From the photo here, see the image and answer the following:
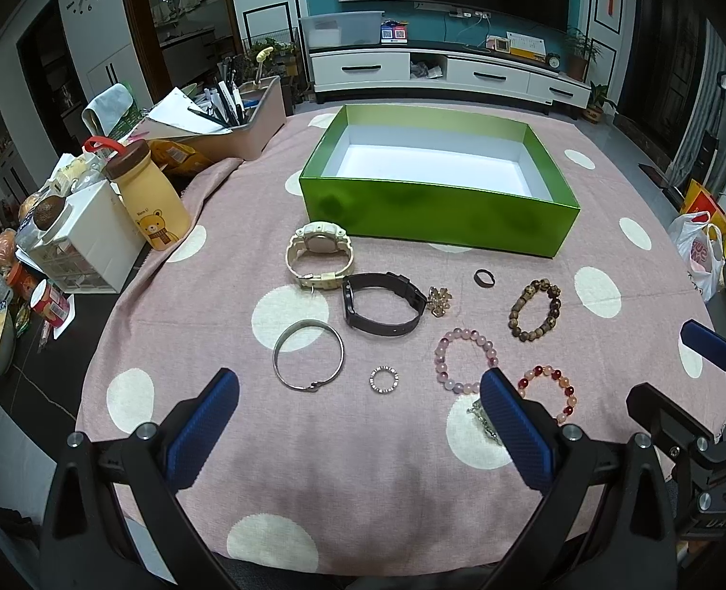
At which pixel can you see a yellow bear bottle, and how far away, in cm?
(150, 203), 27.1 cm

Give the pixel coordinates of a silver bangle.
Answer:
(309, 360)

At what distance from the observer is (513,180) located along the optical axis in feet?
1.172

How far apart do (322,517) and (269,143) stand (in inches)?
21.18

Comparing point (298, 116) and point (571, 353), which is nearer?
point (571, 353)

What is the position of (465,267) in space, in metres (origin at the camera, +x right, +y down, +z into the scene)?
(0.103, -0.027, 0.281)

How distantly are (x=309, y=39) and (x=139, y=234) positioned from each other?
1.696m

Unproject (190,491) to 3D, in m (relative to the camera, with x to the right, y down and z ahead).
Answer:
(-0.139, 0.163, 0.170)

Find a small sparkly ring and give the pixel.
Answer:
(384,379)

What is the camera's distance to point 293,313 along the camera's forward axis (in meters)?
0.262

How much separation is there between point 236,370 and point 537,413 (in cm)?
22.8

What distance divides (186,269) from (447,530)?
0.364 meters

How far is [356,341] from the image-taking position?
24.4cm

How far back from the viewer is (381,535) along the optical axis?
0.156m

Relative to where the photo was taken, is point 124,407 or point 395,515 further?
point 124,407

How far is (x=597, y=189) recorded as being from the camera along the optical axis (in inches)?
14.07

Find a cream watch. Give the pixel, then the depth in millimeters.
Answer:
[317, 256], 298 millimeters

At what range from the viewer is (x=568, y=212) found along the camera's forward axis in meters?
0.224

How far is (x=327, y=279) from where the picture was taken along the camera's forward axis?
0.844 feet

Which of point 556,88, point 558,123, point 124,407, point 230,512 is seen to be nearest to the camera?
point 230,512

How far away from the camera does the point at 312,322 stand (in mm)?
253

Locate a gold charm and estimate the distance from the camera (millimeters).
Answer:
(438,300), 246 millimeters

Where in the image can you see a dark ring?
[483, 278]
